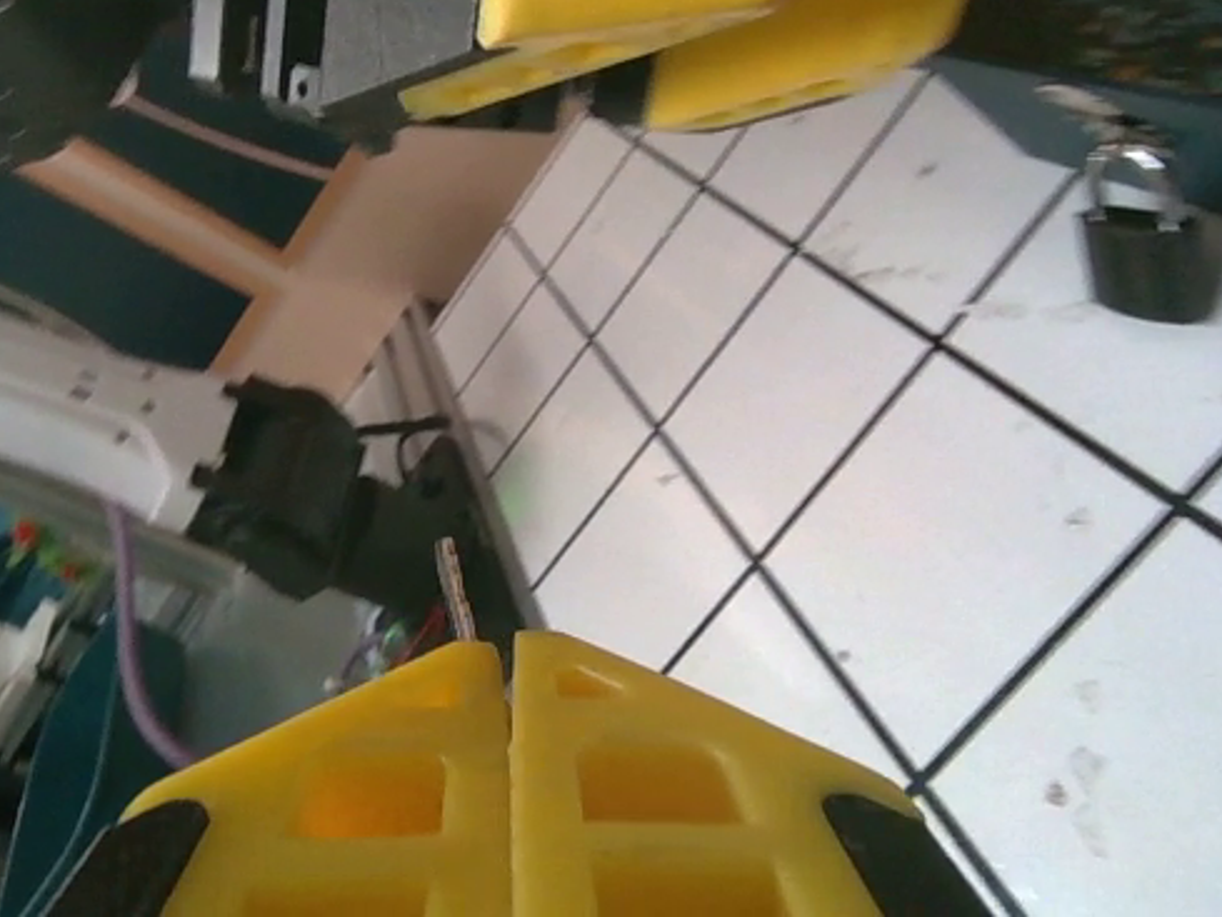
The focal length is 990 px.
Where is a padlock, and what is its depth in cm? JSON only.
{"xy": [1153, 273], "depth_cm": 26.0}
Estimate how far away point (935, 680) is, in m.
0.278
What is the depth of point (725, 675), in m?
0.343
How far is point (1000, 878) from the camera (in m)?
0.239
